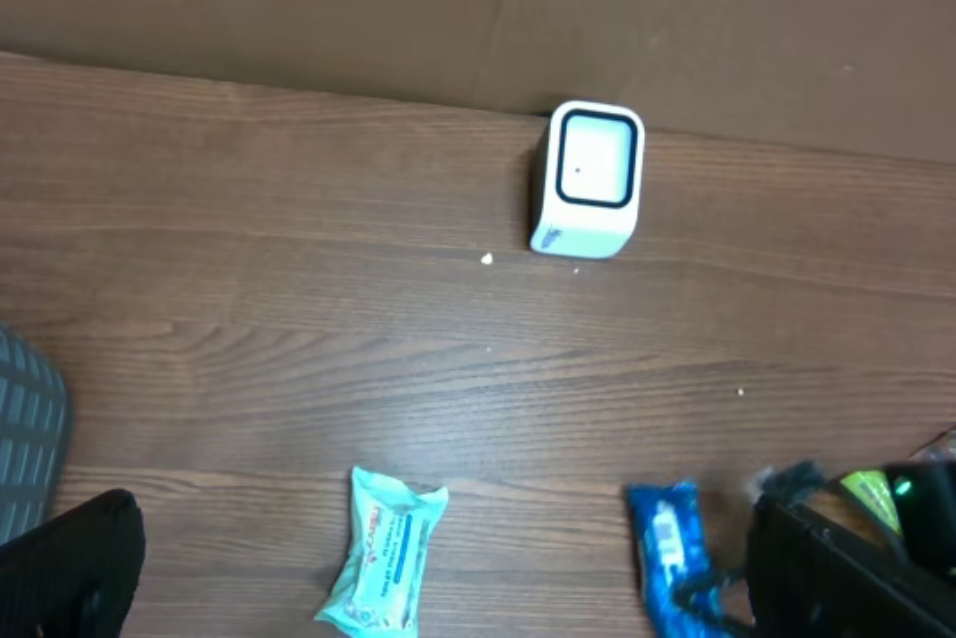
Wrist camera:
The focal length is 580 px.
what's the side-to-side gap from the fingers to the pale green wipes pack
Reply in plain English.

Centering the tool tip on the pale green wipes pack calls for a sideways translation of 4.8 centimetres to the left.

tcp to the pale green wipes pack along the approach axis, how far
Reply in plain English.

Counting only the direction the gripper points, the pale green wipes pack is ahead of the jaw tips by 21.2 centimetres.

